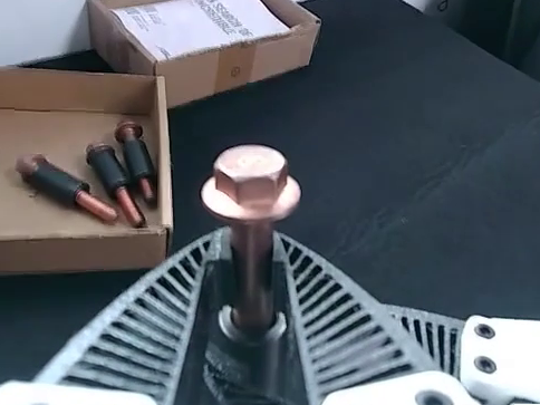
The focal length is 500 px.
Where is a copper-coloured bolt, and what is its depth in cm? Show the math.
Location: (38, 172)
Edges: (18, 158), (115, 219)
Size in the image = √((115 − 18)² + (219 − 158)²) = 115 px
Real size ≈ 7.5 cm
Depth = focal length × real size / size in the image = 500 × 7.5 / 115 = 32.6 cm
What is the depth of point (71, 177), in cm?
32.3
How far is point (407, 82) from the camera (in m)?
0.548
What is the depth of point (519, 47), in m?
0.775
